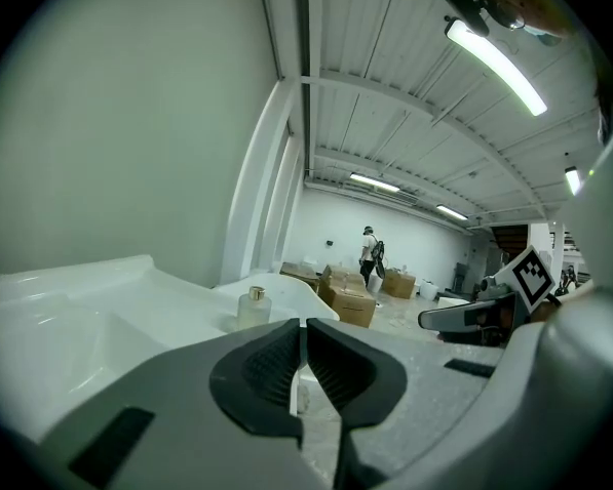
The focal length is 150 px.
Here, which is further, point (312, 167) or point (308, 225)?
point (308, 225)

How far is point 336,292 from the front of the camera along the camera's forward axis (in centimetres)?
183.8

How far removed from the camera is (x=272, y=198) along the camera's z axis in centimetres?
224.3

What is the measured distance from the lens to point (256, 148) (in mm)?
1181

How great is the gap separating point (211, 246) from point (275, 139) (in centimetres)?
108.3

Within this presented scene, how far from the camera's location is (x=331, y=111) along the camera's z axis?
191.0 cm

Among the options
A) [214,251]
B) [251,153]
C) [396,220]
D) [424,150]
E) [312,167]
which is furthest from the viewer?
[396,220]

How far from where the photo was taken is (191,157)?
0.597 m

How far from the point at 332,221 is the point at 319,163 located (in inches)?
67.19

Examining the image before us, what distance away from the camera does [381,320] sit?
2324 millimetres

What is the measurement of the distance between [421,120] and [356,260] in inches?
149.15

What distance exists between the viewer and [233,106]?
743mm

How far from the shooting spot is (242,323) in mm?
271

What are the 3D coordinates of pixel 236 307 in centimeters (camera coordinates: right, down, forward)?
(-17.9, 16.1, 36.3)

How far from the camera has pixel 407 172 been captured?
9.785 ft

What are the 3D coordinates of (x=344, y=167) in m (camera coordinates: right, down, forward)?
(0.937, -1.901, 3.521)

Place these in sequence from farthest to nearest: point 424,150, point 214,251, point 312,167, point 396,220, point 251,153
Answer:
point 396,220 > point 312,167 > point 424,150 > point 251,153 > point 214,251

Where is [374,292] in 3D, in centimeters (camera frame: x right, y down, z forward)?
(185.5, 130.7, 396.9)

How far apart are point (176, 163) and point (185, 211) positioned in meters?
0.249

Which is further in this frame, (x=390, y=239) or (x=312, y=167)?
(x=390, y=239)

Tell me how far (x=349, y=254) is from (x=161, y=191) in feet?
14.933

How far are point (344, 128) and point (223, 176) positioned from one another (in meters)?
2.361

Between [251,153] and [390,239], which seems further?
[390,239]
